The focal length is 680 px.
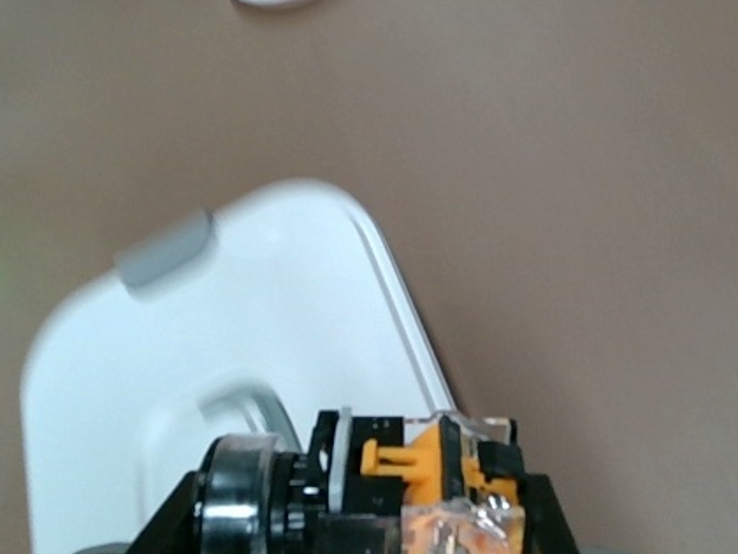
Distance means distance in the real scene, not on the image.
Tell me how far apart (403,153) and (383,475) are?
44.4 centimetres

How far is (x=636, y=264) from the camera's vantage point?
0.45 meters

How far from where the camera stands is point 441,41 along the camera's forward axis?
0.58 metres

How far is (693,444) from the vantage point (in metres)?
0.40

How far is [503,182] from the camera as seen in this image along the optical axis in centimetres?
51.1

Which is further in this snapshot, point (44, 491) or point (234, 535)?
point (44, 491)

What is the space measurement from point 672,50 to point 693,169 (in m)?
0.10

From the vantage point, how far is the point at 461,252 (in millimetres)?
506

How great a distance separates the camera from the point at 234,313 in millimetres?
541

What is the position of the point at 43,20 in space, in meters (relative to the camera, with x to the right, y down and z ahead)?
(-0.397, -0.314, 0.845)

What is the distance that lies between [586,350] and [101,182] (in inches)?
19.89

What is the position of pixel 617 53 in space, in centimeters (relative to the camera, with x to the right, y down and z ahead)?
(19.2, -17.3, 50.8)

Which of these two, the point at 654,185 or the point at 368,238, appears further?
the point at 368,238

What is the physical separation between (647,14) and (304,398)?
0.39 metres

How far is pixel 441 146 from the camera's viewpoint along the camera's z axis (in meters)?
0.54

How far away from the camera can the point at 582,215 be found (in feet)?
1.56

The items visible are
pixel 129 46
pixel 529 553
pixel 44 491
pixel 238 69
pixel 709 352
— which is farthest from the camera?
pixel 129 46

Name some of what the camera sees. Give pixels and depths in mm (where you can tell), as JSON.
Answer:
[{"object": "switch", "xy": [417, 521], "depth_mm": 130}, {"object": "box lid", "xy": [183, 361]}]
